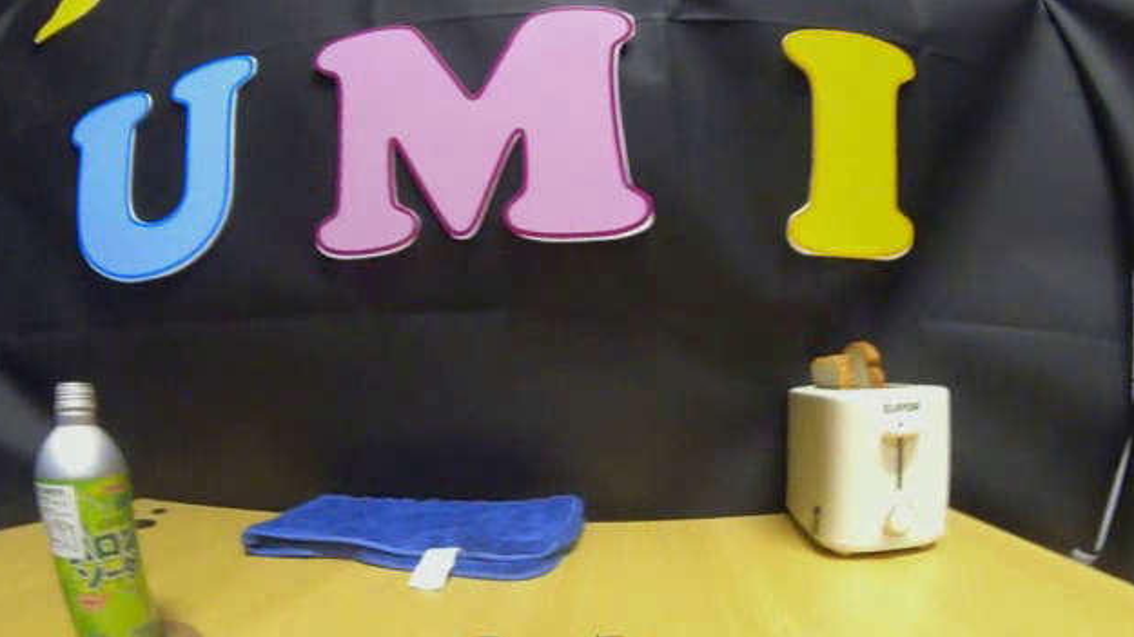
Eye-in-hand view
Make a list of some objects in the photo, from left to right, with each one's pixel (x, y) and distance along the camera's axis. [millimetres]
- blue letter U: [124, 247]; 611 mm
- blue towel: [494, 539]; 569 mm
- pink letter M: [552, 88]; 556 mm
- yellow letter I: [851, 209]; 553 mm
- white toaster: [868, 469]; 446 mm

